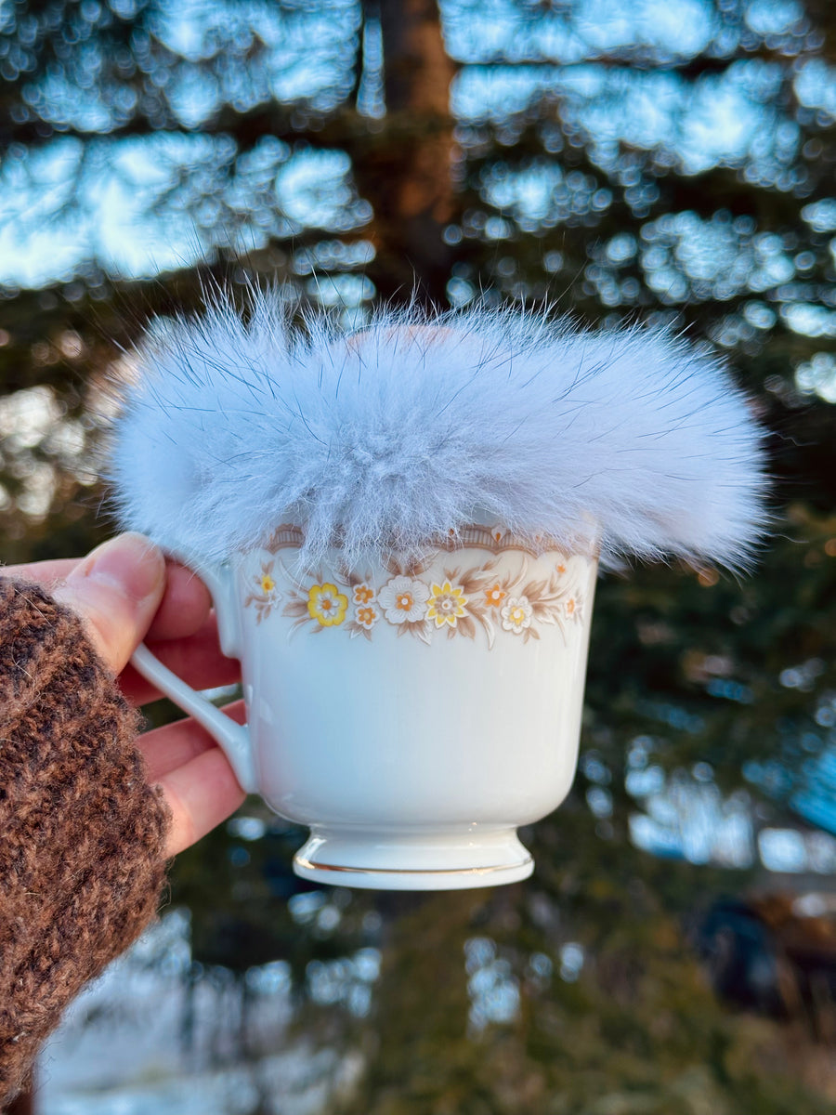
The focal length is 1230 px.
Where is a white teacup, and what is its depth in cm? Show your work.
Location: (405, 702)
Endpoints: (134, 662), (579, 709)
Size in pixels = √((579 - 134)² + (709 - 662)²) = 447 px
Physical size ≈ 10.0 cm
Distance = focal length × physical size / size in pixels = 1230 × 10.0 / 447 = 27.5 cm
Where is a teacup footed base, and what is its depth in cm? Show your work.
Location: (413, 859)
Endpoints: (293, 859), (531, 859)
Size in pixels = 531 - 293 = 238 px
Physical size ≈ 5.5 cm
Distance = focal length × physical size / size in pixels = 1230 × 5.5 / 238 = 28.4 cm
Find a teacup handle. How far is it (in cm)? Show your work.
Location: (193, 698)
Endpoints: (189, 562), (246, 792)
Size in pixels = √((246 - 189)² + (792 - 562)²) = 237 px
Physical size ≈ 6.0 cm
Distance = focal length × physical size / size in pixels = 1230 × 6.0 / 237 = 31.1 cm
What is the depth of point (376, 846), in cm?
28.3
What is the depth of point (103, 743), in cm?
28.1
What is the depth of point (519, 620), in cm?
27.3
